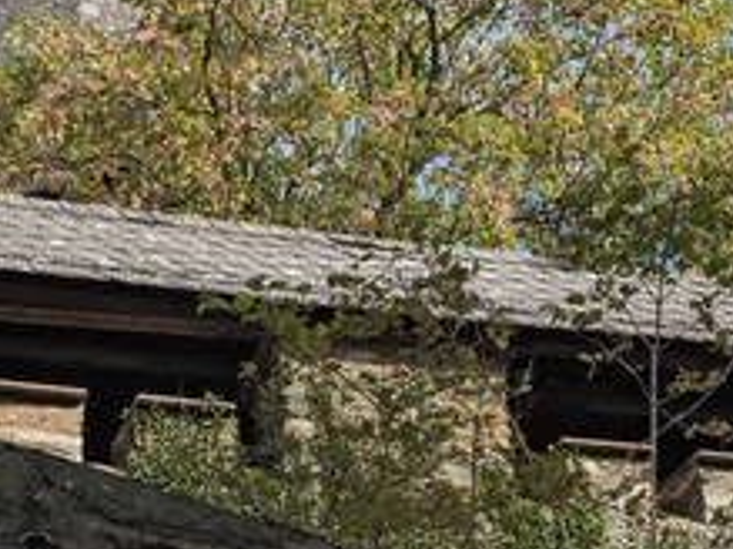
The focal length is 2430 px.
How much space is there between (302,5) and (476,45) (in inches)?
66.9

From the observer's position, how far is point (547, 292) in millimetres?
12830

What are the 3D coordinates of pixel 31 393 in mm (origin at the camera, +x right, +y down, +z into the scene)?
(-1524, 539, 11177)

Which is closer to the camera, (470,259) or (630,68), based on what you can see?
(470,259)

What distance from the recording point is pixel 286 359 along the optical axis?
9.97 m

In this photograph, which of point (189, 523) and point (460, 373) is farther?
point (460, 373)

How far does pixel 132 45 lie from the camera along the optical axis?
22.9m

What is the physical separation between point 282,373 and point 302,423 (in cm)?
124

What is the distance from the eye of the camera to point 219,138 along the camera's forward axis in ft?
71.9

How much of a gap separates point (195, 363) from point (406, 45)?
35.2 ft

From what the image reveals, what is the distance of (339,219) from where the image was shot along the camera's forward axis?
21093 millimetres

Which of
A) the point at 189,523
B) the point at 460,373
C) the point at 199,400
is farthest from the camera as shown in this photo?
the point at 199,400

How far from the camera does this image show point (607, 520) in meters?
11.6

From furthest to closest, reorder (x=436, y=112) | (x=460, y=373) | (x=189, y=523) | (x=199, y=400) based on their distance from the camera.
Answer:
(x=436, y=112) → (x=199, y=400) → (x=460, y=373) → (x=189, y=523)

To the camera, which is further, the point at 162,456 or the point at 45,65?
the point at 45,65

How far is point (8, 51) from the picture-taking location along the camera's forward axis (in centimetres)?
3308

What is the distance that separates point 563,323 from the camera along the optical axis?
11304 mm

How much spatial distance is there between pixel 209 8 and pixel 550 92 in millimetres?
3432

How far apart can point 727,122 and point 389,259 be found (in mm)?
11156

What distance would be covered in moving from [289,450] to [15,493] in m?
3.50

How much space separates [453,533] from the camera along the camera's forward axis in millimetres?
8688

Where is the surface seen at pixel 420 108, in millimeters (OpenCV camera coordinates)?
(484, -1498, 21903)

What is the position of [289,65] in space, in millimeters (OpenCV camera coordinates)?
(-721, -1957, 22680)
